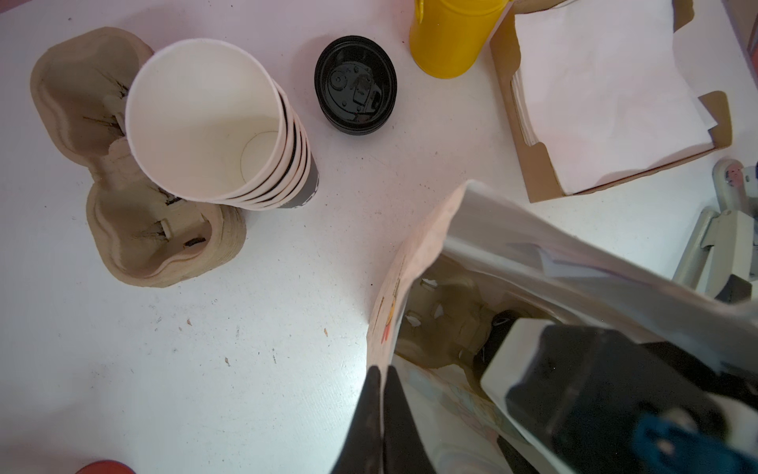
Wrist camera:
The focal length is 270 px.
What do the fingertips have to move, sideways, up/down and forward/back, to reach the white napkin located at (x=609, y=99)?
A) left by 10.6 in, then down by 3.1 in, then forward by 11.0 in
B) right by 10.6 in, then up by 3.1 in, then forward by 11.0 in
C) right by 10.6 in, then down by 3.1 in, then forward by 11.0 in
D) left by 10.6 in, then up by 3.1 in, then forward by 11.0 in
B
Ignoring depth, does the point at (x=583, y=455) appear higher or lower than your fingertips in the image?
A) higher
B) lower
B
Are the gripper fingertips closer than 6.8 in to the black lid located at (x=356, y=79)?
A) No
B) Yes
A
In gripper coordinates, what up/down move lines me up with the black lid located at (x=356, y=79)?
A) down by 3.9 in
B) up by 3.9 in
B
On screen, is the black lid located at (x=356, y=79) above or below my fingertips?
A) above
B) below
A
